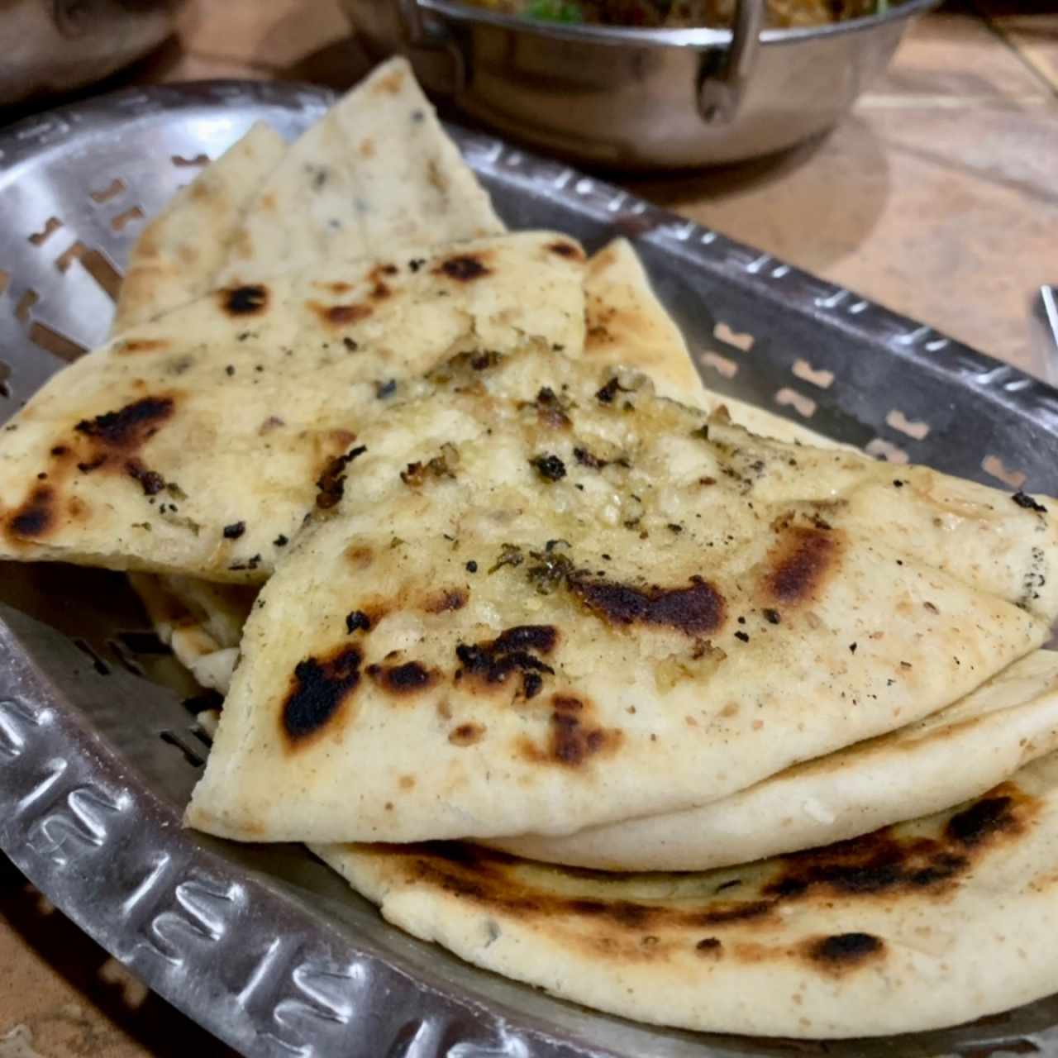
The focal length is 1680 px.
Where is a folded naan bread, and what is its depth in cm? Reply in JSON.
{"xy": [363, 185], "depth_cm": 44.6}
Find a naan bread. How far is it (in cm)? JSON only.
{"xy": [593, 619], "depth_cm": 31.7}
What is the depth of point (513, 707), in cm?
30.5
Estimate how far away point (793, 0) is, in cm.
55.9
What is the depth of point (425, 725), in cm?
30.4
